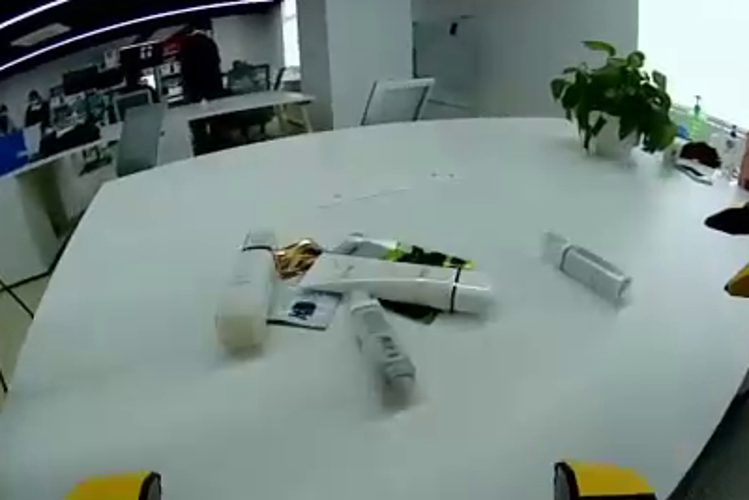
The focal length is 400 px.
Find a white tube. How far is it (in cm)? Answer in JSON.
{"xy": [399, 281], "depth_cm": 37.5}
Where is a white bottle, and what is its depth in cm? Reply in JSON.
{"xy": [242, 313], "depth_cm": 32.6}
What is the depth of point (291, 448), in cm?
25.4
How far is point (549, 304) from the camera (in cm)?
37.3
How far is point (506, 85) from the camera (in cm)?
275.1
